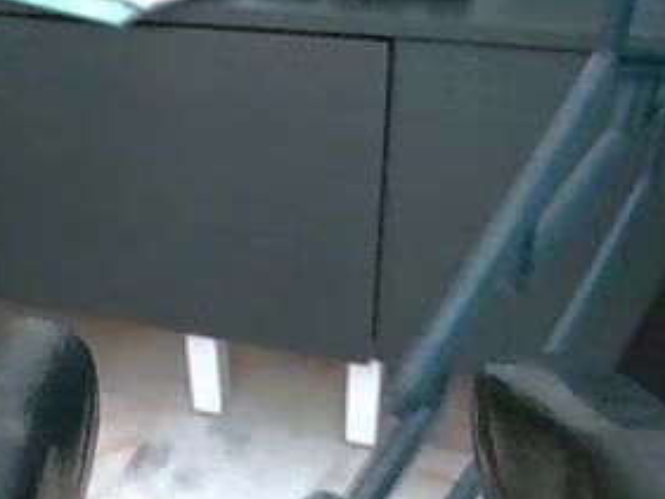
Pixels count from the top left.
Q: In this photo, does the spot at (13, 381) lie less than 2 inches from the point the shot was taken from?
A: no
Q: In this photo, does the spot at (375, 79) lie less than 20 inches from the point the shot was taken from?
A: no
Q: In this photo, does the spot at (55, 360) lie less than 7 inches from the point the shot was taken from?
A: yes
Q: In this photo, does the spot at (157, 221) lie less than 52 inches from the point the shot was taken from?
A: yes
Q: In this photo, does the spot at (13, 55) lie less than 20 inches from the point the shot was taken from?
A: no
Q: In this photo, does the spot at (491, 426) lie less than 6.2 inches from the point the shot was taken from?
A: yes
Q: Give me the range from the camera to the spot at (590, 407). (Unit: inches)
A: Around 3.2 inches.
